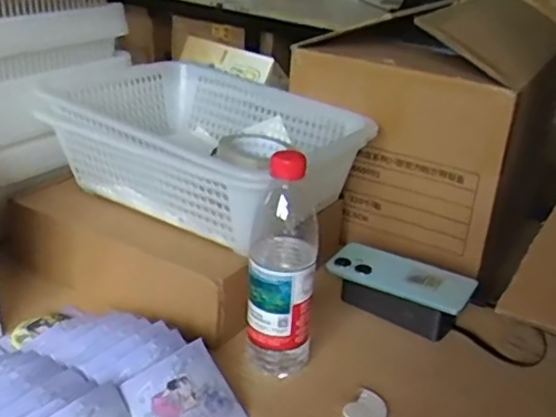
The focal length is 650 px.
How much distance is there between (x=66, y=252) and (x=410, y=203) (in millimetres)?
416

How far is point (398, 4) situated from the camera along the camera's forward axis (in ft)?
7.49

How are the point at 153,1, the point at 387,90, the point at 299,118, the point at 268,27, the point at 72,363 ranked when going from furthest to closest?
the point at 153,1 > the point at 268,27 > the point at 299,118 > the point at 387,90 > the point at 72,363

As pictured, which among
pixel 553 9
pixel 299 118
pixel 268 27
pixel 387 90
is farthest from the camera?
pixel 268 27

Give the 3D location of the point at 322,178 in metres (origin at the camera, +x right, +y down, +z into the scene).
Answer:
(0.051, -0.035, 0.749)

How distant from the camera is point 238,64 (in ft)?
3.43

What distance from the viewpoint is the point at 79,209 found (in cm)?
76.7

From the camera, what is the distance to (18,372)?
568 millimetres

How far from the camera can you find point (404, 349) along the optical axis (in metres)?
0.68

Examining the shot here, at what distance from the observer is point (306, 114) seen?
82.3 cm

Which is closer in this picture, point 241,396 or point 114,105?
point 241,396

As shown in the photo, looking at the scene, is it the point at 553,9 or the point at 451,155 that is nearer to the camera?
the point at 451,155

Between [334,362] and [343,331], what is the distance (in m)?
0.05

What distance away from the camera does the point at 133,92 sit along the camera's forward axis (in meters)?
0.90

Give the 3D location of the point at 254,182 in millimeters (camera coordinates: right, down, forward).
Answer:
(-22, -24, 608)

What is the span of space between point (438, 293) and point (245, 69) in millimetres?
524

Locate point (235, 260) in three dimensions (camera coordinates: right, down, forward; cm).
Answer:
(-4.3, 5.3, 67.5)

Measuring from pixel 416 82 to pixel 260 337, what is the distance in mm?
326

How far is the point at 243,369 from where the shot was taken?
2.114 ft

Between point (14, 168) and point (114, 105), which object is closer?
point (14, 168)

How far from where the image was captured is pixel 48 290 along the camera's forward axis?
0.76 metres

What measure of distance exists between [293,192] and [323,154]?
15.5 cm

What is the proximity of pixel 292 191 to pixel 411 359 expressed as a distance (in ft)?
0.73
